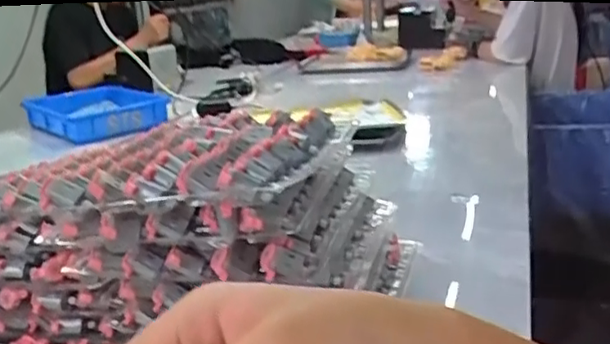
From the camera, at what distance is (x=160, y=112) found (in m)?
1.461

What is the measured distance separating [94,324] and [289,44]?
202.6 centimetres

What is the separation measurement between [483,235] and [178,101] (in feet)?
3.695

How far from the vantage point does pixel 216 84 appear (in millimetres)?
1824

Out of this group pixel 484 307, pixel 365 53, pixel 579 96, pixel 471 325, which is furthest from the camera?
pixel 365 53

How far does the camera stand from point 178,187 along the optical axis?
432mm

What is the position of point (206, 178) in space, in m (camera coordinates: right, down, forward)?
(-0.068, 0.004, 0.431)

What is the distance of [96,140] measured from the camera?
144.3 centimetres

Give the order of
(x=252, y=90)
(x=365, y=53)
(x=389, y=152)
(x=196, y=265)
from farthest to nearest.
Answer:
(x=365, y=53) > (x=252, y=90) > (x=389, y=152) > (x=196, y=265)

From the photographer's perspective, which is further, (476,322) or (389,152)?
(389,152)

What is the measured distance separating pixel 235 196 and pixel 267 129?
147mm

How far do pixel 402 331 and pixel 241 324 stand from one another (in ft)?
0.188

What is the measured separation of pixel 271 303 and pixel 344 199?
374mm

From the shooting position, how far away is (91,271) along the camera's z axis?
1.594 feet

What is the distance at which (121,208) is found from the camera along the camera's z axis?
1.472 feet

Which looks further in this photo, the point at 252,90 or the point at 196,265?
the point at 252,90

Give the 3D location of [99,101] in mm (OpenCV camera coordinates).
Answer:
(-568, -195, 1725)

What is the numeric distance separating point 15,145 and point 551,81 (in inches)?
59.60

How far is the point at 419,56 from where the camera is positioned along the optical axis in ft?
6.073

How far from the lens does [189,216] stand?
1.571 feet

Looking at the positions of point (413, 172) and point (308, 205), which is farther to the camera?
point (413, 172)

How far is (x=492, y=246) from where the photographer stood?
26.75 inches

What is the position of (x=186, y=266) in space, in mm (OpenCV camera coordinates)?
(-89, 72, 473)
